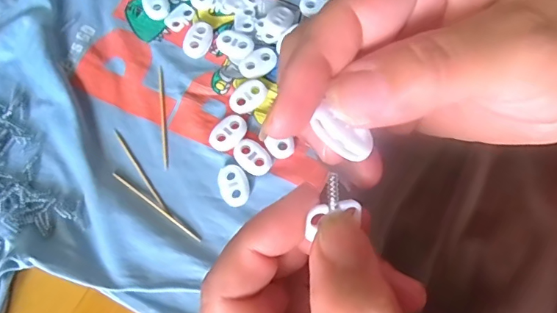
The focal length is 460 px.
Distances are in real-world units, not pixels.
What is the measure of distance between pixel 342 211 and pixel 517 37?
0.07 metres

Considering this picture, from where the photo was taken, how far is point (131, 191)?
246mm

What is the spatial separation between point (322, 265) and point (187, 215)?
0.423 feet

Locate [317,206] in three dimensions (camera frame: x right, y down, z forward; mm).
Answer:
(12, 15, 138)

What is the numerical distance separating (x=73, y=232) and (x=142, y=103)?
79 mm

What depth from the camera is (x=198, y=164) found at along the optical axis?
25.2cm

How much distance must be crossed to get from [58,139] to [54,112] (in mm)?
17

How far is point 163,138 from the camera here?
0.839ft

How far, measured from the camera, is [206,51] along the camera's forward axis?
0.881 feet

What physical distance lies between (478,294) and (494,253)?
0.02m

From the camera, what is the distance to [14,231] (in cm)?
23.9

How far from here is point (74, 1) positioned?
280 mm

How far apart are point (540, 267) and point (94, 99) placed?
0.24 m

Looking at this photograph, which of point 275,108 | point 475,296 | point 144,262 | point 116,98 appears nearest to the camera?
point 275,108

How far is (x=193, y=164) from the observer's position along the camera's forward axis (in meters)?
0.25

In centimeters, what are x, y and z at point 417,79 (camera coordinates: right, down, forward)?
(3.8, -2.1, 12.6)

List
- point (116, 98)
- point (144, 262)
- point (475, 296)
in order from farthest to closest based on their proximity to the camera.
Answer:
1. point (116, 98)
2. point (144, 262)
3. point (475, 296)

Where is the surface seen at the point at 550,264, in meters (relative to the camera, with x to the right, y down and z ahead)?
(0.099, 0.039, 0.167)

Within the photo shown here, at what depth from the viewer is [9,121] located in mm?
259

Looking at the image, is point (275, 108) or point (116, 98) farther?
point (116, 98)

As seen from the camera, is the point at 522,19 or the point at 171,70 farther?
the point at 171,70

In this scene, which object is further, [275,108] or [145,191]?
[145,191]

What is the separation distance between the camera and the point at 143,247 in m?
0.24
